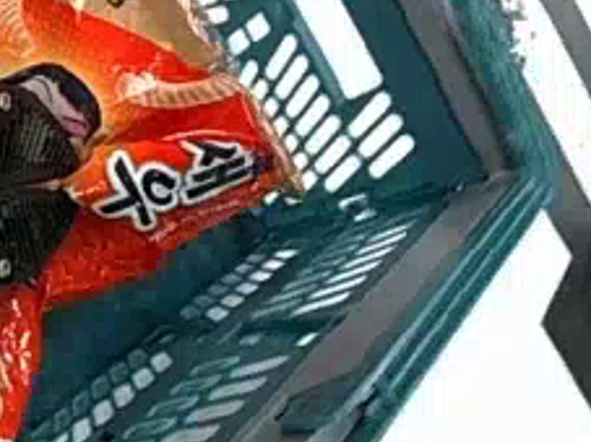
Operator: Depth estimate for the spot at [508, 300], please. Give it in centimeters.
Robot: 45.1
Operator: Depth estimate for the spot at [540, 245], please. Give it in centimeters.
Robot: 196.5
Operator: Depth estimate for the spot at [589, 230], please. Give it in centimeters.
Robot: 222.6
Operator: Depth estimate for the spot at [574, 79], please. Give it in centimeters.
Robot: 238.4
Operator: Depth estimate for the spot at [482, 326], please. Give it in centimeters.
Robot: 42.4
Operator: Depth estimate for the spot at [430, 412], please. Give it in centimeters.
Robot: 37.7
